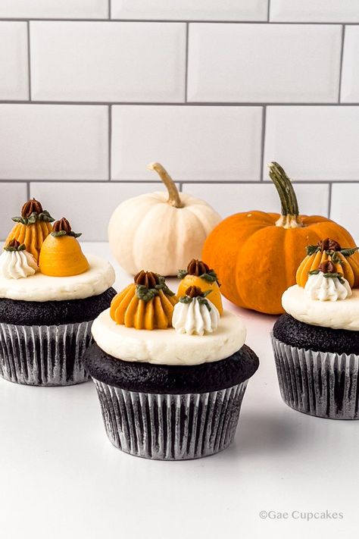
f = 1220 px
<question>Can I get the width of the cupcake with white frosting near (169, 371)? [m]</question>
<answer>approx. 0.068 m</answer>
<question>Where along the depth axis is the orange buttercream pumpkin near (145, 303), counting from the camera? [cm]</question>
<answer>approx. 52.9 cm</answer>
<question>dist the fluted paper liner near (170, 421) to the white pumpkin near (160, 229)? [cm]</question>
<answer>approx. 26.1 cm</answer>
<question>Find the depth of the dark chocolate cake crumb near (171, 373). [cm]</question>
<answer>approx. 51.6 cm</answer>
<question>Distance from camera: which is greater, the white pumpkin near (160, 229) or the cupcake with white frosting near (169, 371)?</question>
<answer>the white pumpkin</answer>
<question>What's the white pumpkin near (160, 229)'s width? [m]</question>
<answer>approx. 0.071 m</answer>
